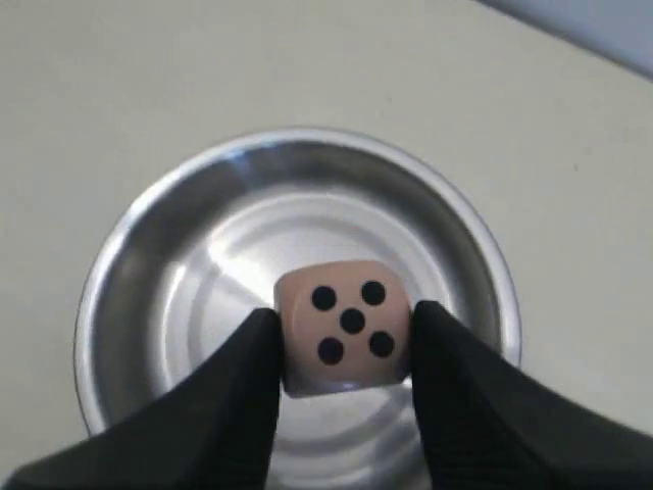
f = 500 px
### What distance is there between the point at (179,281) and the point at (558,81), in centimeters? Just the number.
22.1

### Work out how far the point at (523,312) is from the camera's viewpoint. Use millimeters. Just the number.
236

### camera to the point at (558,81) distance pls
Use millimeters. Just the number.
266

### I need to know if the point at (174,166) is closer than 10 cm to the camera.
No.

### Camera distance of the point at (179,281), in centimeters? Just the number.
24.9

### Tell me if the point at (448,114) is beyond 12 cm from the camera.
Yes.

